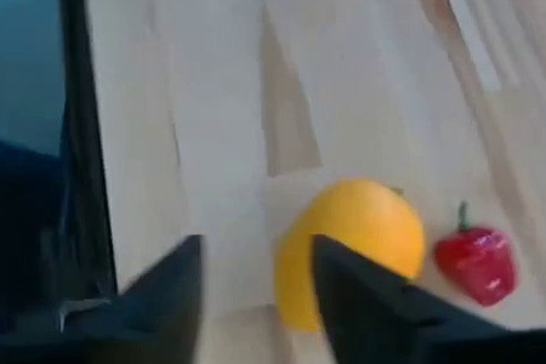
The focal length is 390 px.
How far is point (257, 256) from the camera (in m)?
0.219
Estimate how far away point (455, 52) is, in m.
0.217
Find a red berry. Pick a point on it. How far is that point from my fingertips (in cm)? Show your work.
Where the fingertips would meet: pixel (264, 252), depth ≈ 10.9 cm
Red berry: pixel (475, 263), depth ≈ 17.8 cm
Ahead = object depth - fingertip depth = 17.8 - 10.9 = 6.9 cm
Right of the fingertips ≈ 10.2 cm
Down from the fingertips ≈ 1.7 cm
Distance = √(ahead² + right² + down²) = √(6.9² + 10.2² + 1.7²) = 12.4 cm
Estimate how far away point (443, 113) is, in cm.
21.2
